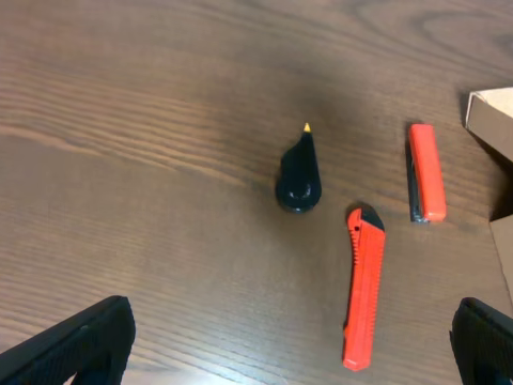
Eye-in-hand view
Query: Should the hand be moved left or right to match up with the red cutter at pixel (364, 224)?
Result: right
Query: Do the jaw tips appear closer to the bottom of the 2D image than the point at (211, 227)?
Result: yes
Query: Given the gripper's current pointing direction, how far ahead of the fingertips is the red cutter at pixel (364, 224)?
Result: ~223 mm
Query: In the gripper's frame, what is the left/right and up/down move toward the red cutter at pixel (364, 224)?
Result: right 74 mm and down 106 mm
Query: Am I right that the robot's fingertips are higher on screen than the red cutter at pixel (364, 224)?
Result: no
